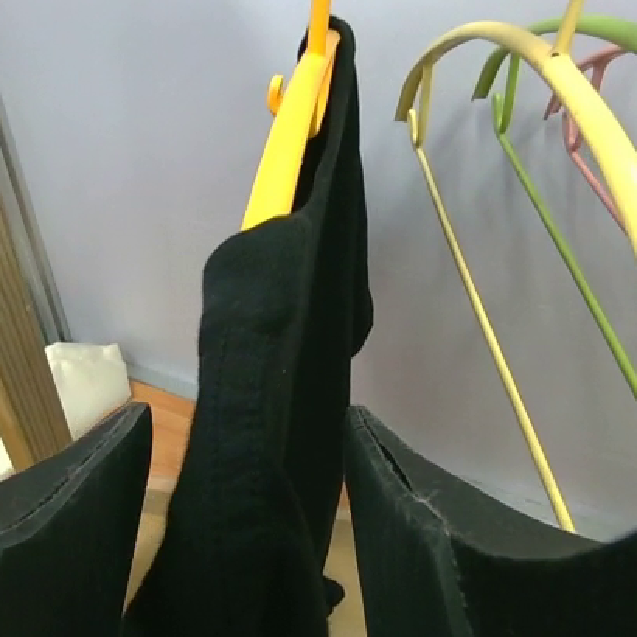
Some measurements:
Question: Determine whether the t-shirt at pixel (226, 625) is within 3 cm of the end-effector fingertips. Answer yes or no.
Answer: No

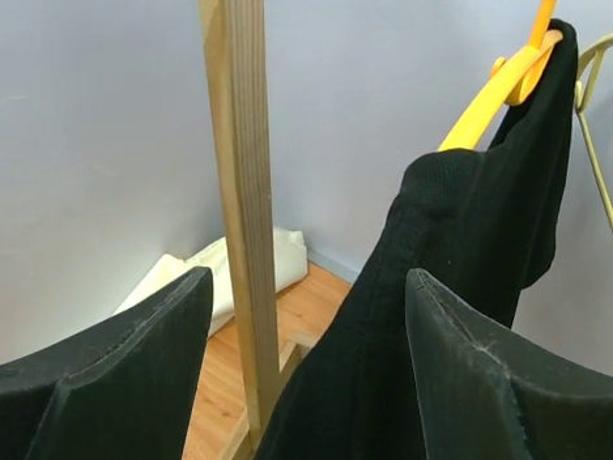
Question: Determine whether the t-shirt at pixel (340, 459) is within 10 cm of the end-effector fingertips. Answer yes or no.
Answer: Yes

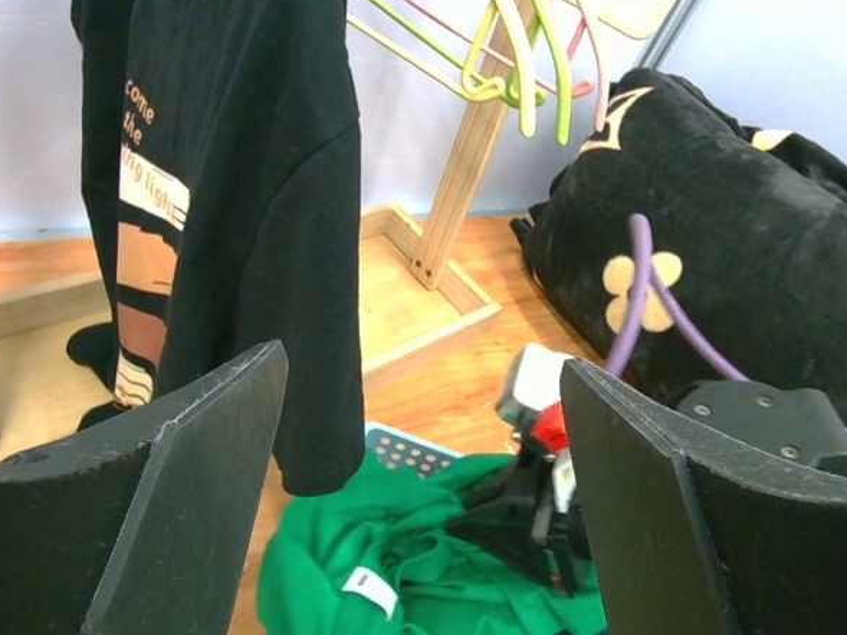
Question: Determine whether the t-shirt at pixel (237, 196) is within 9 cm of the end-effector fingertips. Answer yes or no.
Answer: No

